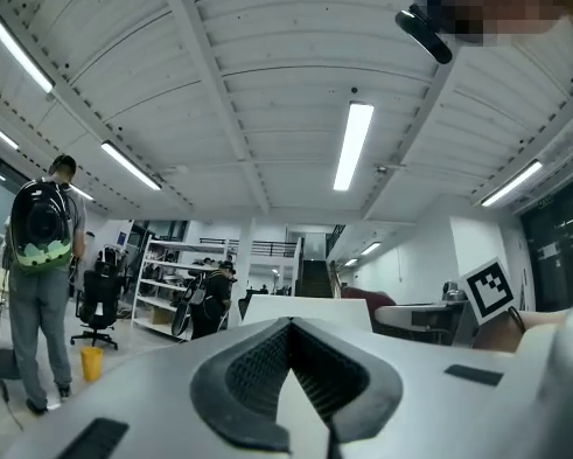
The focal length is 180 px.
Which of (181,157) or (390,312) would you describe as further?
(181,157)

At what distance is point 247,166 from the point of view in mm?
2337

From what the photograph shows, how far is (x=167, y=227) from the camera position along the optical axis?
18.207 feet

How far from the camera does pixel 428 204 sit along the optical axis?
2846 millimetres

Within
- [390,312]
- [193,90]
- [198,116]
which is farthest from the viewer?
[198,116]

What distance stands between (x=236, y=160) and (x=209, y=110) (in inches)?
28.11

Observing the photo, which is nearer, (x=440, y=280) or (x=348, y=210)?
(x=440, y=280)

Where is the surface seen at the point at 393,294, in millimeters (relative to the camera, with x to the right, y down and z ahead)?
(2671, 1615, 3825)

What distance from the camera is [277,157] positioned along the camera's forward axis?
2.36 m

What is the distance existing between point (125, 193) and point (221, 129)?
3389 mm

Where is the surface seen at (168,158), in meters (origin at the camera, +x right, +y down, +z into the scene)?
(-1.891, -1.158, 2.430)

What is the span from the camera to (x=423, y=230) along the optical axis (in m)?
2.99

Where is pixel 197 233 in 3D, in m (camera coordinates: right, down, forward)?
(-2.955, 0.106, 5.513)

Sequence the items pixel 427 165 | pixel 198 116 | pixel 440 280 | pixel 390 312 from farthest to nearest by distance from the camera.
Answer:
1. pixel 440 280
2. pixel 427 165
3. pixel 198 116
4. pixel 390 312

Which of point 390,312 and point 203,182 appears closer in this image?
point 390,312

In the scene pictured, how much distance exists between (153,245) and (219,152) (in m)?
2.61

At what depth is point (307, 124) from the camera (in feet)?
5.99

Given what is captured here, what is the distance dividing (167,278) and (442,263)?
5.10 m

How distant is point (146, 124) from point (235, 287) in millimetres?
2976

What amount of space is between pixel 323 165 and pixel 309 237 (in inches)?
136.83

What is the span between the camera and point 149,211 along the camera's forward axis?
4134 mm

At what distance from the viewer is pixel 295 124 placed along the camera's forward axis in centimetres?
183.8

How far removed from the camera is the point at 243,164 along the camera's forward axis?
2.26 meters
